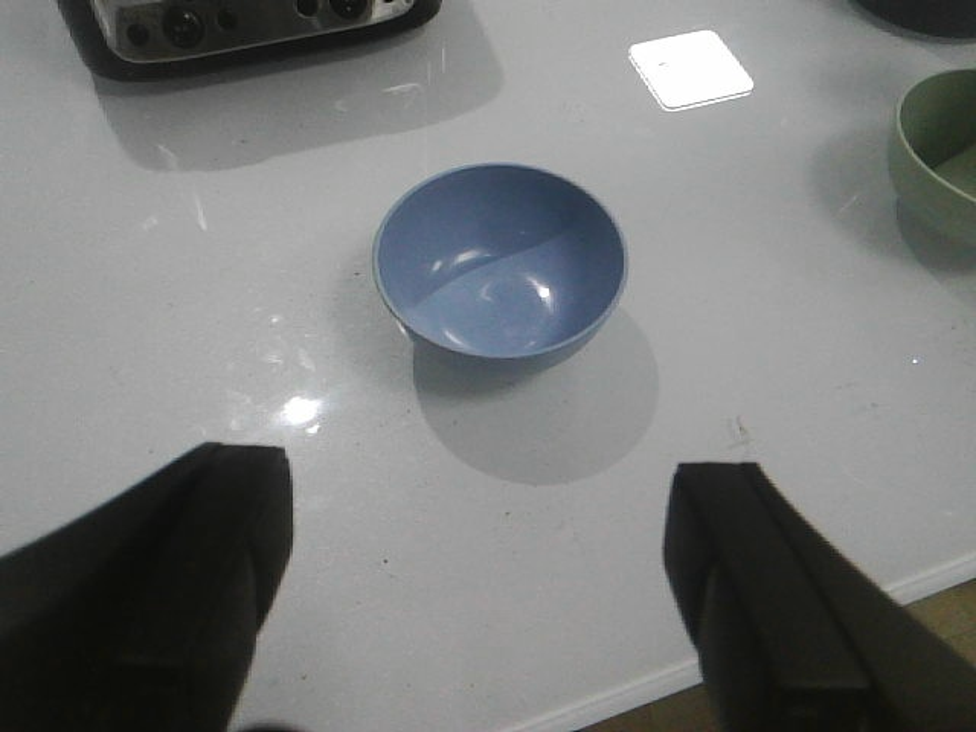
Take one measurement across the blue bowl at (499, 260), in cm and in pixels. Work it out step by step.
Physical size ≈ 13.3 cm
Opposite edges: (376, 245), (623, 282)
Apparent size = √((623 - 376)² + (282 - 245)²) = 250 px
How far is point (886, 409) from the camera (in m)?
0.404
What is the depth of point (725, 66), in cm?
57.6
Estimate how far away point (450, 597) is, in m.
0.350
